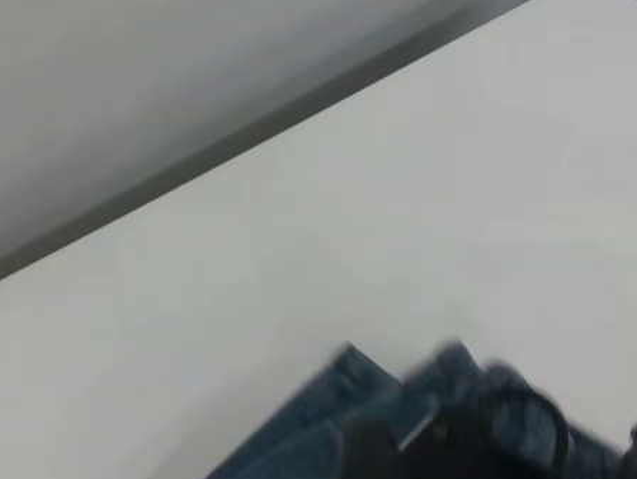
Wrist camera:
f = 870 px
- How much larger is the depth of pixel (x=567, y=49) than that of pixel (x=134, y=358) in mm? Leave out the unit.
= 225
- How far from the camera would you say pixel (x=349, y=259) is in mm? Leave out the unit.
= 560
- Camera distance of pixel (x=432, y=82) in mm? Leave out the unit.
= 666
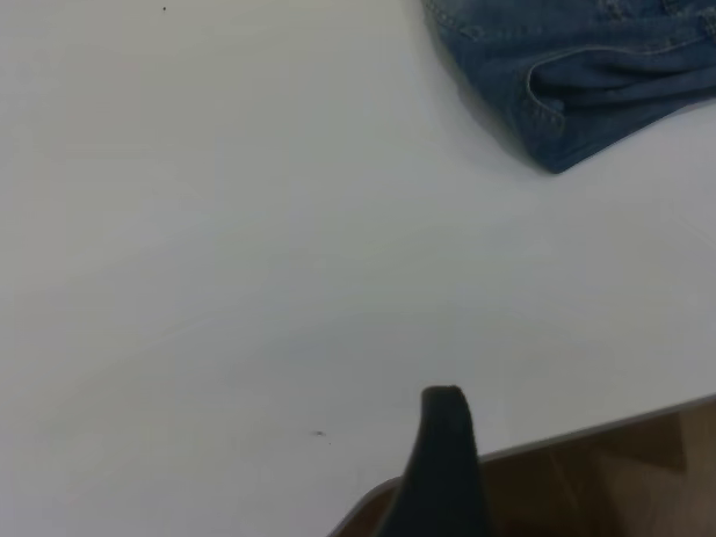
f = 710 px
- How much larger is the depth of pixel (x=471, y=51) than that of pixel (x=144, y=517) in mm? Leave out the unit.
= 120
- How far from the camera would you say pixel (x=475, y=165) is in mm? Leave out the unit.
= 494
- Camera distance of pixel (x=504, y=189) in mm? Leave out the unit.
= 482
